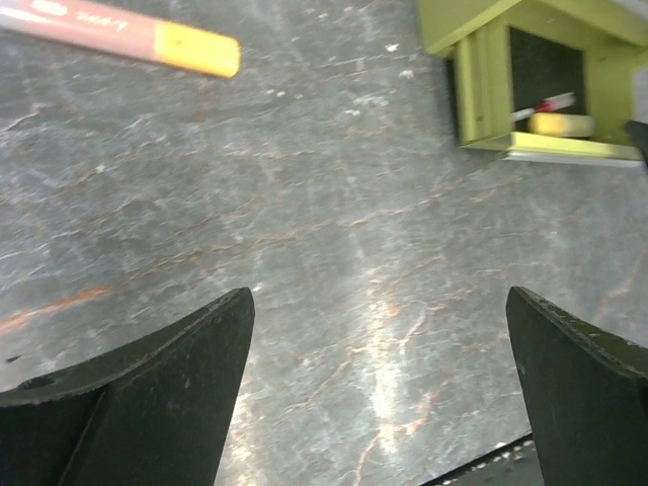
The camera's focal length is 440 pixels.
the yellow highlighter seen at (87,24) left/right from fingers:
14.8 centimetres left.
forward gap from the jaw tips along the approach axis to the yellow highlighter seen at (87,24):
14.6 centimetres.
